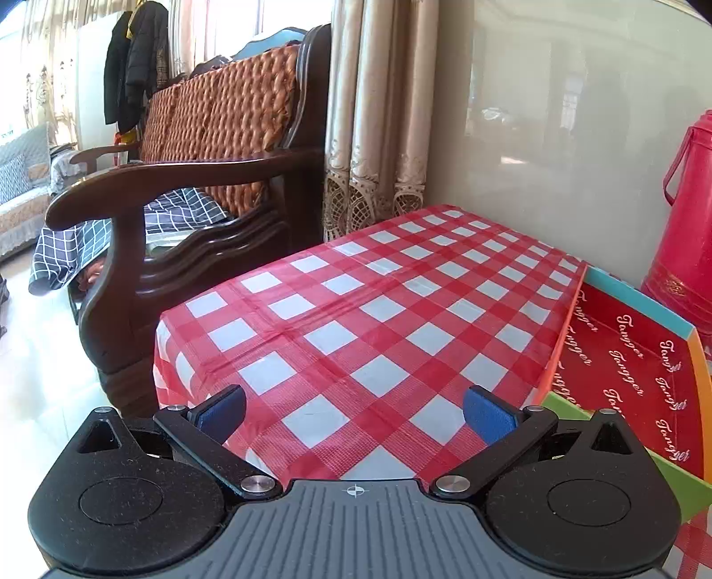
Taking depth into account, pixel (x=450, y=324) and pixel (x=449, y=209) are 36 cm apart.
Between pixel (x=450, y=324) and pixel (x=449, y=209), the one lying at greater depth is pixel (x=449, y=209).
Along the viewing axis, pixel (x=464, y=228) lies beyond pixel (x=377, y=382) by 27 cm.
